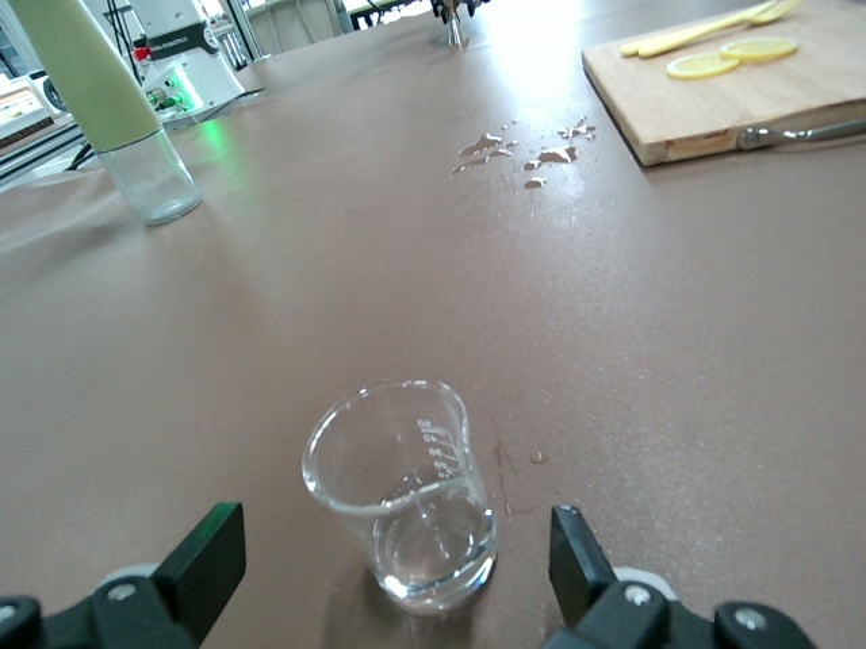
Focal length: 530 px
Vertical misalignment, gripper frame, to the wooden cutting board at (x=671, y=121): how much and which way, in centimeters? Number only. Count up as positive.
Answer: 18.4
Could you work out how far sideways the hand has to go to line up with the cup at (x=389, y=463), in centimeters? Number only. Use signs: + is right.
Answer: -0.8
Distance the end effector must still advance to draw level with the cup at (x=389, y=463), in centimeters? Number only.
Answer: 5.2
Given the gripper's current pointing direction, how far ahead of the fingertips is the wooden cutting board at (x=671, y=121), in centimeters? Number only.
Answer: 23.8
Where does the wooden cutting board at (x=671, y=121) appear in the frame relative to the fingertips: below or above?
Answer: above
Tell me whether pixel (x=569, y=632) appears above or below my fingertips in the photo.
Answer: below
